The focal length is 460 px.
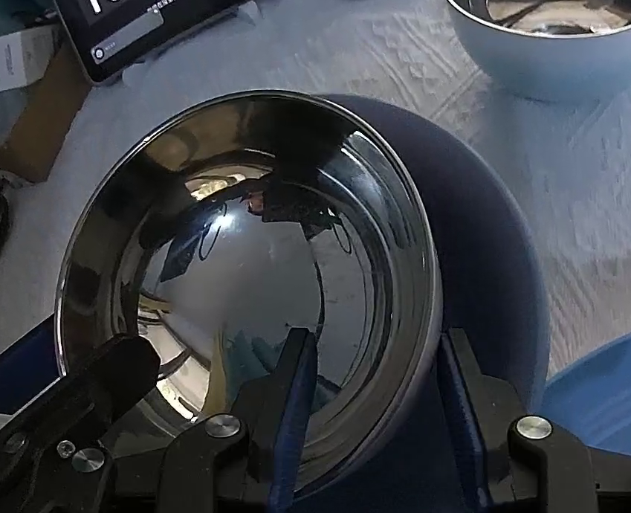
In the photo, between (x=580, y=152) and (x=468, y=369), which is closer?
(x=468, y=369)

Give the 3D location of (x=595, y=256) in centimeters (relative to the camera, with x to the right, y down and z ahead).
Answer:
(12.0, 0.2, 17.1)

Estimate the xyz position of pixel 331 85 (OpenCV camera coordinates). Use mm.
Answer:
(9, -110, 280)

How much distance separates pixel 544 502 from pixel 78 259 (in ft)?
0.483

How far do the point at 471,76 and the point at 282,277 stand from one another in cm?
17.1

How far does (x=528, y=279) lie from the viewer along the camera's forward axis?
0.104 metres

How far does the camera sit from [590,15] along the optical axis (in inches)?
6.90

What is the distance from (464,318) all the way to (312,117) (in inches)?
2.85

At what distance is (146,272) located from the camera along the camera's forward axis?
0.520 feet

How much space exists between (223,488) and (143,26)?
0.418m

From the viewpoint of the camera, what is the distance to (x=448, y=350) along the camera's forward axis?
0.106 meters

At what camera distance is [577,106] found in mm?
200

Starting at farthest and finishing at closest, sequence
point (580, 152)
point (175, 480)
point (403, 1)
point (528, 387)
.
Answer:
1. point (403, 1)
2. point (580, 152)
3. point (528, 387)
4. point (175, 480)

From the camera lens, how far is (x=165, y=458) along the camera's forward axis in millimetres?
76

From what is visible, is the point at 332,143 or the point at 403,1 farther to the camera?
the point at 403,1

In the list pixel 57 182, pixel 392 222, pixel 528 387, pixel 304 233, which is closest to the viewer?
pixel 528 387

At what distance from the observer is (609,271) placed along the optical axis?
0.165m

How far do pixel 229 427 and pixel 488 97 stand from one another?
21.6 centimetres

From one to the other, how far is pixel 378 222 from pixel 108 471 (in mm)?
97

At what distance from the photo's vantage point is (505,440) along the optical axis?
0.076 meters

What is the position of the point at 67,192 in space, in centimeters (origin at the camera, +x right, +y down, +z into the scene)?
(-23.2, -5.4, 37.7)

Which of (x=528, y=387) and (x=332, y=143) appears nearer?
(x=528, y=387)

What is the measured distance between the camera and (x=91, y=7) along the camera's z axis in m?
0.361
